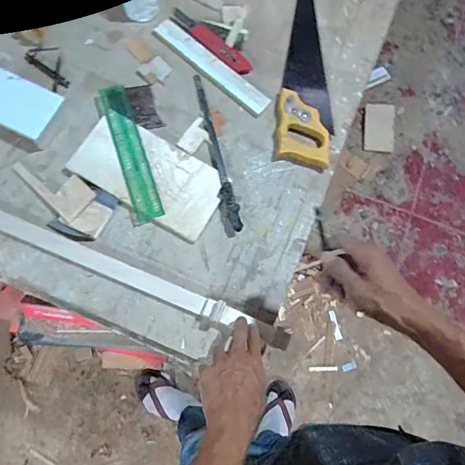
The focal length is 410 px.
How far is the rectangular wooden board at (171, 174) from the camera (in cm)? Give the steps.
Edge pixels: (87, 136), (213, 212)
Real size ≈ 25.2 cm
Apparent size = sqrt((213 - 87)^2 + (212 - 136)^2) = 147 px
Distance from the camera = focal length * real size / apparent size = 410 * 25.2 / 147 = 70.3 cm
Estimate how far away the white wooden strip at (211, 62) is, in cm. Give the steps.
Edge pixels: (158, 24), (264, 110)
Real size ≈ 25.5 cm
Apparent size = sqrt((264 - 158)^2 + (110 - 24)^2) = 136 px
Distance from the camera = focal length * real size / apparent size = 410 * 25.5 / 136 = 76.9 cm
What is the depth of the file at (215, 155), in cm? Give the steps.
Edge pixels: (200, 78), (231, 230)
Real size ≈ 27.5 cm
Apparent size = sqrt((231 - 200)^2 + (230 - 78)^2) = 155 px
Distance from the camera = focal length * real size / apparent size = 410 * 27.5 / 155 = 72.7 cm
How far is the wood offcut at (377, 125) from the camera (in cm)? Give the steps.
Edge pixels: (379, 103), (378, 152)
Real size ≈ 17.5 cm
Apparent size = sqrt((379 - 378)^2 + (152 - 103)^2) = 49 px
Distance from the camera = focal length * real size / apparent size = 410 * 17.5 / 49 = 146.4 cm
